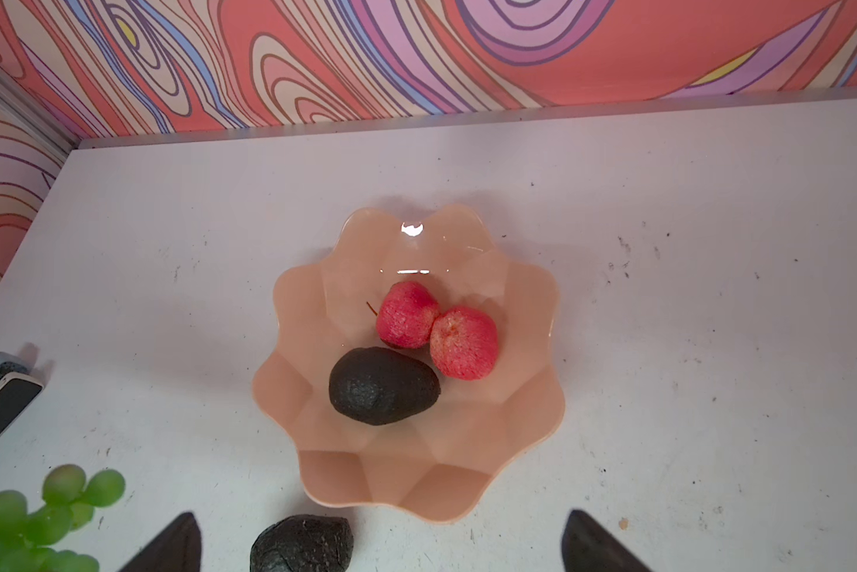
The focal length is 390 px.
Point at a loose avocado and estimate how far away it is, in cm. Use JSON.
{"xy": [301, 558], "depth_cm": 28.7}
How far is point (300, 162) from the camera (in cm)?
51.7
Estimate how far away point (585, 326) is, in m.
0.350
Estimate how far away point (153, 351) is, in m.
0.455
